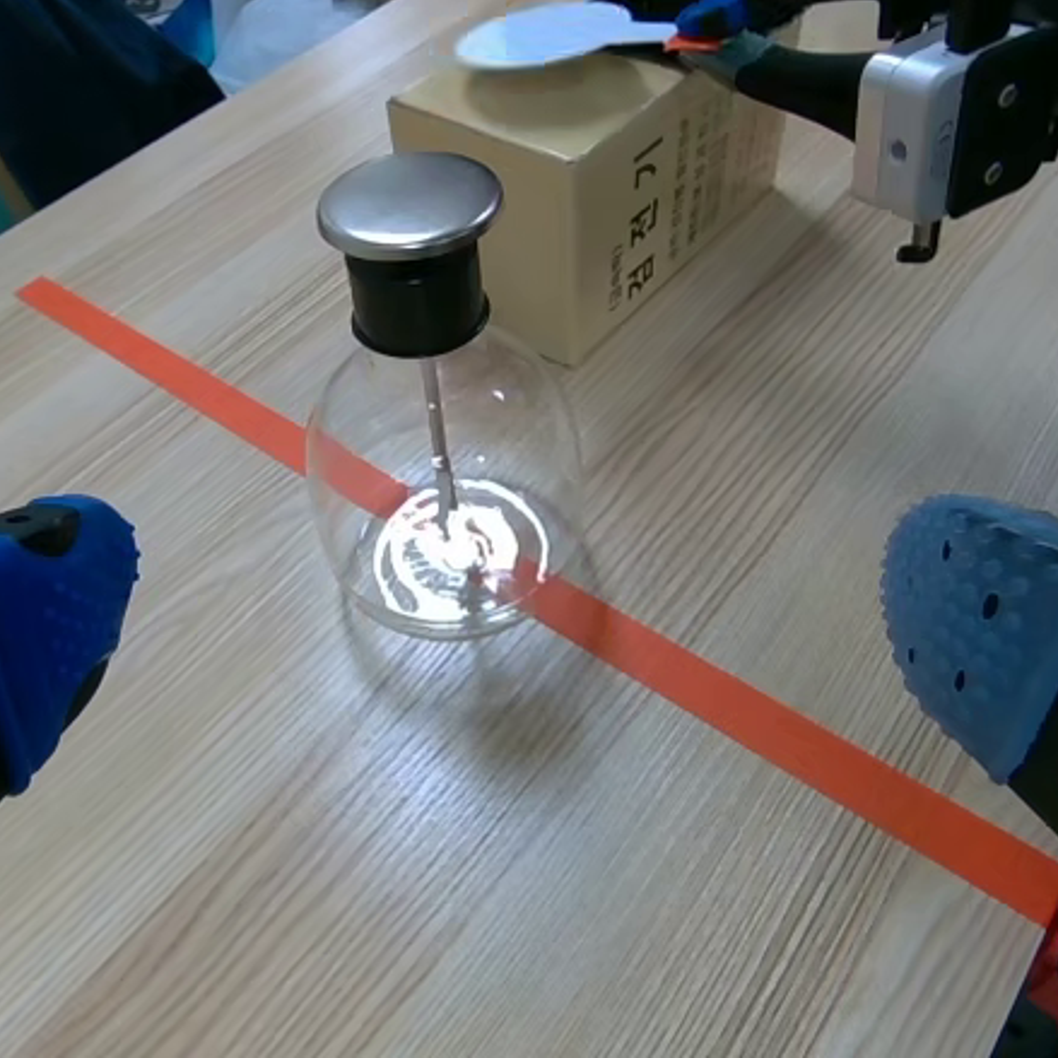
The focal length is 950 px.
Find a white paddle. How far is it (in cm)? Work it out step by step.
Pixel: (538, 34)
Endpoints: (456, 51), (631, 19)
Span in pixels = √((631 - 456)² + (51 - 19)²) = 178 px
True span ≈ 7.1 cm
Distance from the camera = focal length × true span / span in pixels = 950 × 7.1 / 178 = 37.9 cm
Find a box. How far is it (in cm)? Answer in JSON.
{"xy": [625, 160], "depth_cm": 36.9}
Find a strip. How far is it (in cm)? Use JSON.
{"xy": [998, 863], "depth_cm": 26.7}
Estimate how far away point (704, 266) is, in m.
0.455
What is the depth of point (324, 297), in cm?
47.5
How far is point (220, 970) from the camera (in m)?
0.277
